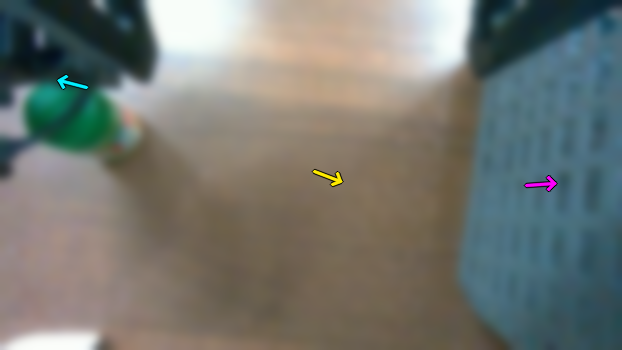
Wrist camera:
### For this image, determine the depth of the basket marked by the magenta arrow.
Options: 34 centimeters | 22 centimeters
22 centimeters

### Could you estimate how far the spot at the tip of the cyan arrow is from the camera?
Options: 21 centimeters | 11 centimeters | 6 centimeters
21 centimeters

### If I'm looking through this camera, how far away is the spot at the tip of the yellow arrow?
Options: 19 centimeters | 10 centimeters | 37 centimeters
37 centimeters

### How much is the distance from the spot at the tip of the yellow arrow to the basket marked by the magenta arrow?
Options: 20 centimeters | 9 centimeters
20 centimeters

